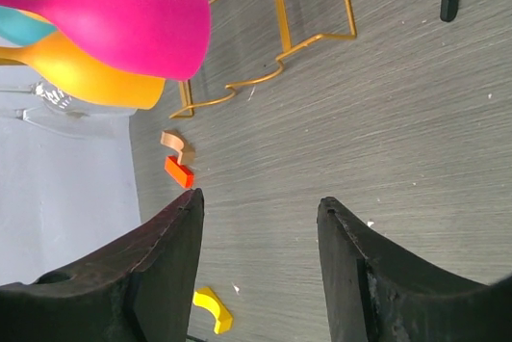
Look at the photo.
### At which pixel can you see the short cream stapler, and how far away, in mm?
I don't see any short cream stapler in this image.

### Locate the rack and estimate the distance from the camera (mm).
(309, 7), 482 mm

